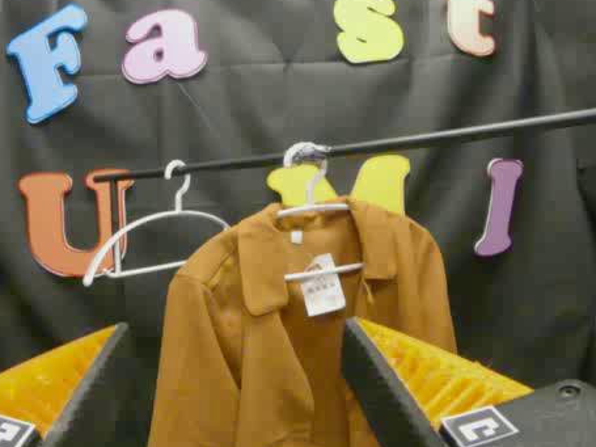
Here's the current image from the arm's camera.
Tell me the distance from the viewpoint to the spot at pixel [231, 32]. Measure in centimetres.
89.0 cm
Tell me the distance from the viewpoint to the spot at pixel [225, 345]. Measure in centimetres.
48.9 cm
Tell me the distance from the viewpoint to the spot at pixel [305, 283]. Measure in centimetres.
52.5 cm
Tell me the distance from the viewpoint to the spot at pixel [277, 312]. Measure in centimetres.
49.7 cm
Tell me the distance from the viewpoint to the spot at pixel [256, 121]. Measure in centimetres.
91.8 cm
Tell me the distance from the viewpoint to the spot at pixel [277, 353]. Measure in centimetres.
48.6 cm
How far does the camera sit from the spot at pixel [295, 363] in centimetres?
49.5 cm
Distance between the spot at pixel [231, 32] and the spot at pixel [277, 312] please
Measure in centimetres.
75.9 cm
